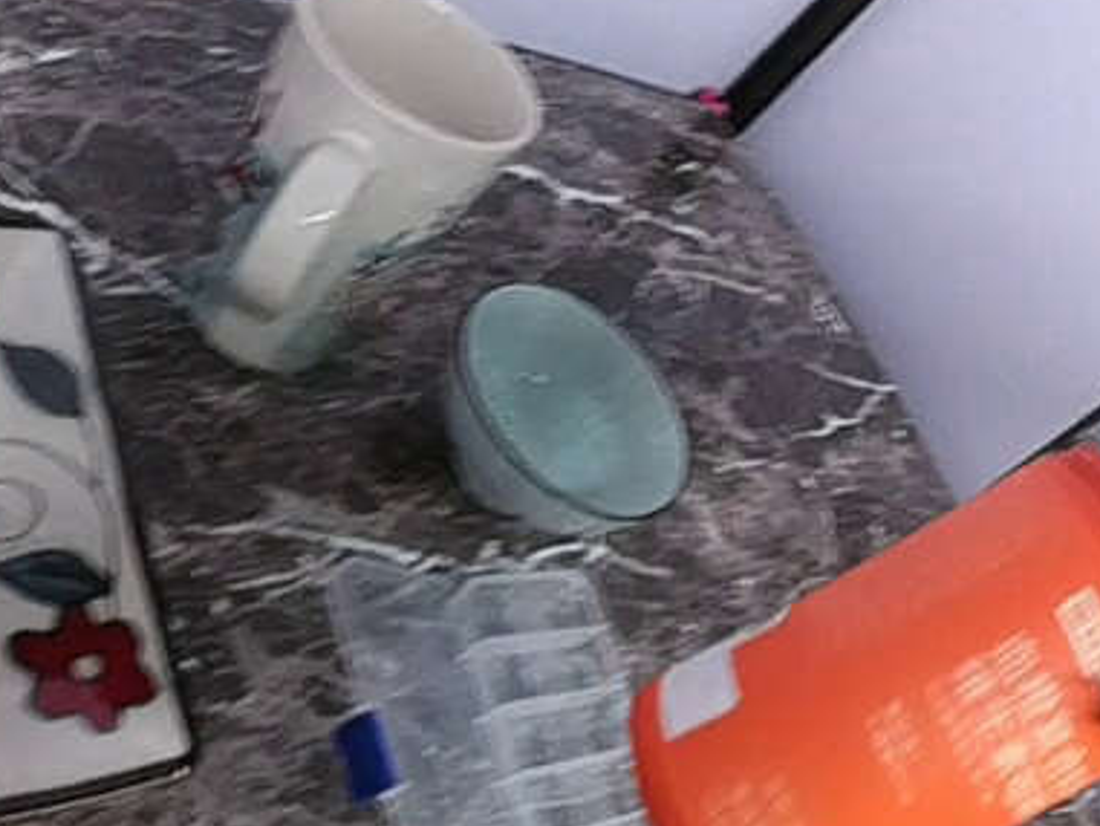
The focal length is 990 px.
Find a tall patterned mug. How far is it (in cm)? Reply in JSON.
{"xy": [414, 125], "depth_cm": 28.5}
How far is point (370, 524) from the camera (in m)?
0.377
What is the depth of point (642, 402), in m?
0.426
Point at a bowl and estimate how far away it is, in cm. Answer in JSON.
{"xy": [561, 414], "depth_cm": 43.4}
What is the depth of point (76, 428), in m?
0.311
